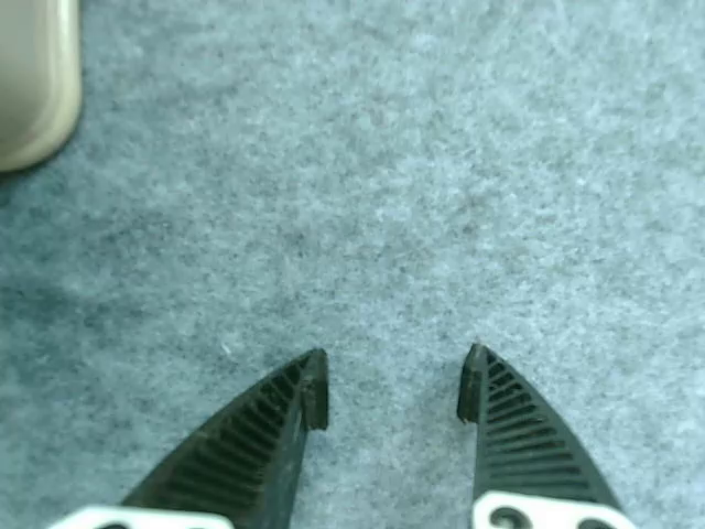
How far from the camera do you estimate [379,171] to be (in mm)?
129

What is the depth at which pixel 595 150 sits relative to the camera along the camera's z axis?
134 mm

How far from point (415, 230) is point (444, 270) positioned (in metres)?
0.013

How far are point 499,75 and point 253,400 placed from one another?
0.102m

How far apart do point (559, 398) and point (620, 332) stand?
2.4cm

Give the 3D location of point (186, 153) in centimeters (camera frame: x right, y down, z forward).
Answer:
(-4.6, -2.8, 12.5)

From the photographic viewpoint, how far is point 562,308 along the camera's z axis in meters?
0.132

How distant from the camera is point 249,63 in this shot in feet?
0.416

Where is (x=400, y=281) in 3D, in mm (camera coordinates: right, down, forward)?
(8, 4, 128)

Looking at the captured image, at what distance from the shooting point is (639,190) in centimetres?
13.5

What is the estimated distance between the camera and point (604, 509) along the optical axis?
0.072 metres

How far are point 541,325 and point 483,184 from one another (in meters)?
0.040

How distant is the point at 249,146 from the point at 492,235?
6.7cm

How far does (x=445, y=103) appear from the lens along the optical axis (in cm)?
13.1

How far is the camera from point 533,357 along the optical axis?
0.130 meters

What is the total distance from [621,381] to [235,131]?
120 mm

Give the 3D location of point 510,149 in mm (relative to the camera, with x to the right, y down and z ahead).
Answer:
(38, -31, 132)

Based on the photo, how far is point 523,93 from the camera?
5.24 inches
